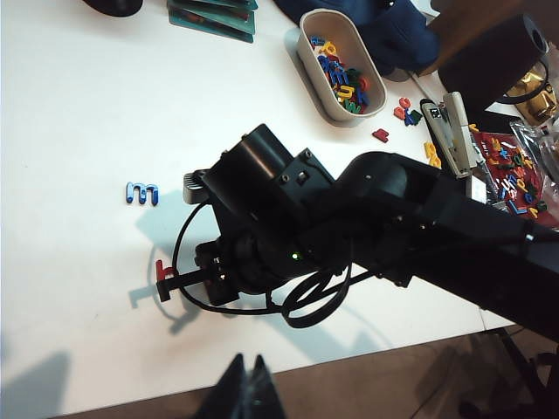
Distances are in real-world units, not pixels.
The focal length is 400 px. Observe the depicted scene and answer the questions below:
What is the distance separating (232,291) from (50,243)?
186 mm

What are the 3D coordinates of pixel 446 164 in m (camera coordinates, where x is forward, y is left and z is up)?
(0.753, -0.302, 0.087)

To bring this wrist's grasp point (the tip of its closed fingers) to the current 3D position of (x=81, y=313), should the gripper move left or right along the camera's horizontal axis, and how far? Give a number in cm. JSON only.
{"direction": "left", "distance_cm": 18.5}

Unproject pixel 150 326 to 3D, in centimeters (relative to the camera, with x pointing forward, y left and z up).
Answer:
(40.3, 13.8, -11.7)

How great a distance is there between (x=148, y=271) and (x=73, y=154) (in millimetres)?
148

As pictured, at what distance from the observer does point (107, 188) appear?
17.01 inches

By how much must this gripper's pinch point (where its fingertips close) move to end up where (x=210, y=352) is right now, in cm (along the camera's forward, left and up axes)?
(32.7, 7.2, -11.3)

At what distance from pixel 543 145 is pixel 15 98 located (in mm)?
1030

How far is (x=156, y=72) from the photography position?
0.515 m

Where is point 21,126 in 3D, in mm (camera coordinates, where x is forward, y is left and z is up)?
(412, 275, 88)

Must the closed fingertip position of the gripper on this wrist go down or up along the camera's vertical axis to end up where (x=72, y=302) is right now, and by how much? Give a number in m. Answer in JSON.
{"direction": "down", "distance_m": 0.049}

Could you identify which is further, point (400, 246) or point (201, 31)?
point (201, 31)

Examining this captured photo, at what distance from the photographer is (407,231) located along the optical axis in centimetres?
21.9

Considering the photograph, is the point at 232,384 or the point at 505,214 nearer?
the point at 232,384

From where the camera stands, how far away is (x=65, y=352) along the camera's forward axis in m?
0.361

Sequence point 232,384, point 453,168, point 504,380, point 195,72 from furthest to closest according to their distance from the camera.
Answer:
point 504,380 → point 453,168 → point 195,72 → point 232,384

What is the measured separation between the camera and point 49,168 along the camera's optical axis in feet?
1.347

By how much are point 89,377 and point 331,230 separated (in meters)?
0.280

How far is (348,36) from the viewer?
668 millimetres

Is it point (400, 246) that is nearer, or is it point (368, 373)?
point (400, 246)

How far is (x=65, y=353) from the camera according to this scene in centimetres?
36.1

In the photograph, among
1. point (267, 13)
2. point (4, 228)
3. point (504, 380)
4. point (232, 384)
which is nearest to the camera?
point (232, 384)

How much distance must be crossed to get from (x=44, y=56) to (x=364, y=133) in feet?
1.530

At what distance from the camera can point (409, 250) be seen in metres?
0.223

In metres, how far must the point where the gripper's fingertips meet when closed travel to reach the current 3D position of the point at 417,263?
0.153

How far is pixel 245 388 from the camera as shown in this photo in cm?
9.1

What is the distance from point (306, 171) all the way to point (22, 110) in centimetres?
33.8
